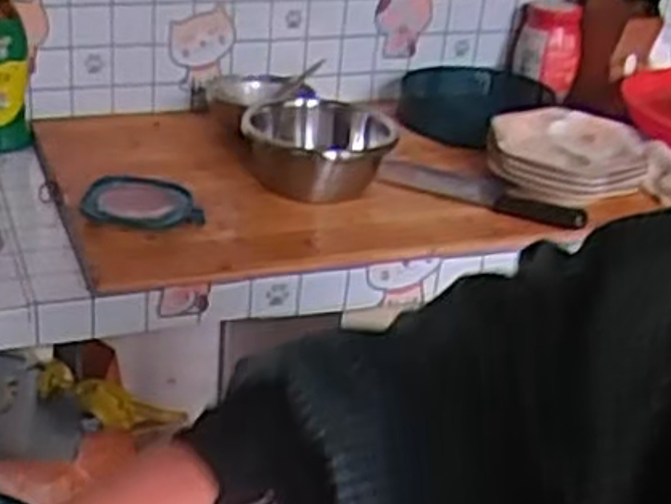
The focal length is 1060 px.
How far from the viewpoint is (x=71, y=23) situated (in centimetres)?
146.1

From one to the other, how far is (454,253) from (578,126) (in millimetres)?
322

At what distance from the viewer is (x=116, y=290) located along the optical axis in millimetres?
1108

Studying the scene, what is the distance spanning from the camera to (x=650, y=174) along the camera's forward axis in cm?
139.9

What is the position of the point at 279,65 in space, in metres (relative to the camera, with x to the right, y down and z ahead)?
(-0.085, -0.277, 1.578)

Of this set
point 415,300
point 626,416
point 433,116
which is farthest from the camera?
point 433,116

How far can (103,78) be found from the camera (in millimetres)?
1511

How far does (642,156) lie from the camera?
138.2 centimetres

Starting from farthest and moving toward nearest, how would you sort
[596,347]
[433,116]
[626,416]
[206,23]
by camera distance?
1. [433,116]
2. [206,23]
3. [596,347]
4. [626,416]

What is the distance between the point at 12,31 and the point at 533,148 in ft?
2.333

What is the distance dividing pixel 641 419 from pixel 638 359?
0.025m

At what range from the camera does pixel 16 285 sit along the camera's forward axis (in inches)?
44.13

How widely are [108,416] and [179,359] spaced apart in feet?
1.553

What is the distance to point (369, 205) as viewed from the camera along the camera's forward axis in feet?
4.273

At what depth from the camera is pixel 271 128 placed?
4.450 feet

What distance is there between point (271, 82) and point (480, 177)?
34.1 centimetres

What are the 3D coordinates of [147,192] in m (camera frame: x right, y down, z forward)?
(-0.225, -0.071, 1.255)

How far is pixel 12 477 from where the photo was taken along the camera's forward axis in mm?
1245

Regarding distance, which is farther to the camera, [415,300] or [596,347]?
[415,300]

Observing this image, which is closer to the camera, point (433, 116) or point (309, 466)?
point (309, 466)

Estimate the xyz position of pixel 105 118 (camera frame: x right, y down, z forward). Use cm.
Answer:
(-33.1, -19.1, 150.9)

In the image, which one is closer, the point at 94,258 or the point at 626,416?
the point at 626,416

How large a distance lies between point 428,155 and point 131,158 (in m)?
0.403
